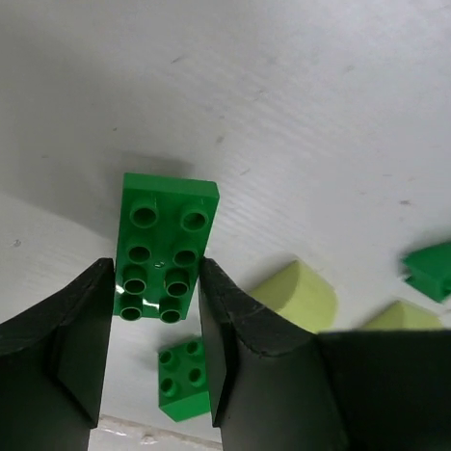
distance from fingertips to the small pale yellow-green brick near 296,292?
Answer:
My estimate: 6.4 centimeters.
